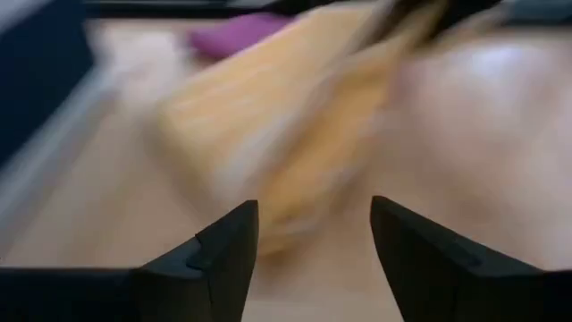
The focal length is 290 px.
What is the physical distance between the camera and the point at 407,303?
80 mm

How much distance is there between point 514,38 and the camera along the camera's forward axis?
13.87 inches

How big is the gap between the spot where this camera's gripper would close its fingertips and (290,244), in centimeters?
5.8

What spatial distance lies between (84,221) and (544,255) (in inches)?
10.19

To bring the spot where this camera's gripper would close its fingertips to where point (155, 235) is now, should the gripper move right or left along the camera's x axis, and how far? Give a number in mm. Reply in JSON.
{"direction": "left", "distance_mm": 85}

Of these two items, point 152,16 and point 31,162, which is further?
point 152,16

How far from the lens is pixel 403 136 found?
0.224 metres

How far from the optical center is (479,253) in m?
0.064

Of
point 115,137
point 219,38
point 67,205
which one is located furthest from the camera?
point 219,38

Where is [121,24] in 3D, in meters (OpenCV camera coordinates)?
(-0.226, -0.188, 0.387)

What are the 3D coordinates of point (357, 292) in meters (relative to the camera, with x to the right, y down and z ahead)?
(0.034, 0.062, 0.140)

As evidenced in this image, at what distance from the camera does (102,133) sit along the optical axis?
0.745 ft

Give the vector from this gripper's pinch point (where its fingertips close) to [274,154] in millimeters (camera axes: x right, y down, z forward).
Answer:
(-18, -25, 65)

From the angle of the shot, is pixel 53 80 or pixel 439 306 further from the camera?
pixel 53 80

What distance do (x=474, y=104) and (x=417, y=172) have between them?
0.111 metres

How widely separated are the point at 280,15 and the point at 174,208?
0.977 ft

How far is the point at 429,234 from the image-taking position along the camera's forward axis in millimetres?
75

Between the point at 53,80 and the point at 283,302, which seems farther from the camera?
the point at 53,80

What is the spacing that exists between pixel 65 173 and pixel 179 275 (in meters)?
0.195

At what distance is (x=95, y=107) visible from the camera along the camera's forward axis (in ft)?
0.829

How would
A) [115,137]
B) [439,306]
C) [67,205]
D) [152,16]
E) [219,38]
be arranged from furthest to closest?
[152,16] > [219,38] > [115,137] > [67,205] > [439,306]

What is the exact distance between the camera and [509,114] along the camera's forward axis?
0.799 feet

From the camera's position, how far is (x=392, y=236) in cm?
8.7

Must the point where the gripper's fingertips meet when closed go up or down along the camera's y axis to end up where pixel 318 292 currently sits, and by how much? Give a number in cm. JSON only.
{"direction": "down", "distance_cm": 4.4}

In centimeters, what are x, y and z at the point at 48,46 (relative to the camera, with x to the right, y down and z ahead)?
(-17.3, -8.5, 20.6)

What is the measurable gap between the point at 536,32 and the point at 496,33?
0.175 feet

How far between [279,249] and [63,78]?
218mm
